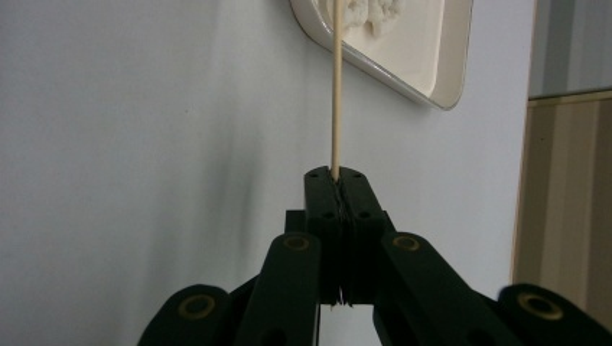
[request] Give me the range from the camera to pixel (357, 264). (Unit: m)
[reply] 0.078
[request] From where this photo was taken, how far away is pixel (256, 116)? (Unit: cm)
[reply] 12.8
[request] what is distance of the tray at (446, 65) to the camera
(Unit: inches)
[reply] 8.6
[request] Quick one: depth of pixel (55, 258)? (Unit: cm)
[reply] 8.6
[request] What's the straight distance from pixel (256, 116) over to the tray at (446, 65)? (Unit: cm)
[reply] 15.9
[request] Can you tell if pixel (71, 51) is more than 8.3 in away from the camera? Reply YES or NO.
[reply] NO
